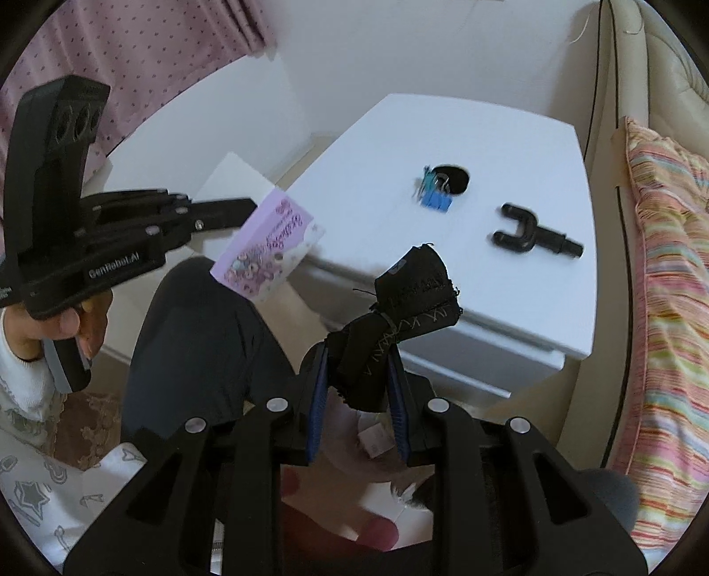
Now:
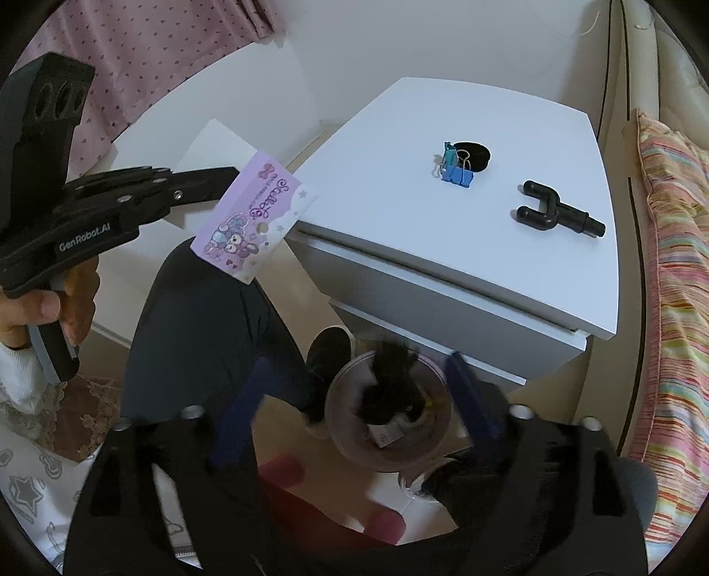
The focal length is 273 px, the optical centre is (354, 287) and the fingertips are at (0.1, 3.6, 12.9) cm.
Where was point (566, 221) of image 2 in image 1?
[542, 243]
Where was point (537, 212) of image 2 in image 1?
[513, 236]
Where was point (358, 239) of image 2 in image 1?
[348, 268]
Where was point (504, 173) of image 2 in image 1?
[483, 194]
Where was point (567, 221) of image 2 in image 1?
[544, 243]
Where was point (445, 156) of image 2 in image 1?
[424, 181]
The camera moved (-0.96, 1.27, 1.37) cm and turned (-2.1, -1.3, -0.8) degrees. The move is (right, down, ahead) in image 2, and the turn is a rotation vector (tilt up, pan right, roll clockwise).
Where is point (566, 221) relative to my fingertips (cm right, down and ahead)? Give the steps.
Match in image 1: (542, 243)
Lens distortion: too large to triangulate
Depth by eye ~ 17.0 cm
Right of the camera ~ 17.4 cm
Down from the camera ~ -5.4 cm
From the fingertips = (right, down, depth) - fingertips = (17.4, -5.4, 17.0) - (0.1, 3.6, 12.9) = (17.3, -9.0, 4.1) cm
Between the fingers? no
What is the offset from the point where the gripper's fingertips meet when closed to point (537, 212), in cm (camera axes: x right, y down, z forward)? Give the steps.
Match in image 1: (513, 236)
Lens distortion: too large to triangulate
Depth by eye ~ 17.6 cm
Right of the camera ~ 14.6 cm
Down from the camera ~ -6.0 cm
From the fingertips = (right, down, depth) - fingertips = (14.6, -6.0, 17.6) - (0.1, 3.6, 12.9) = (14.5, -9.6, 4.7) cm
Between the fingers? no
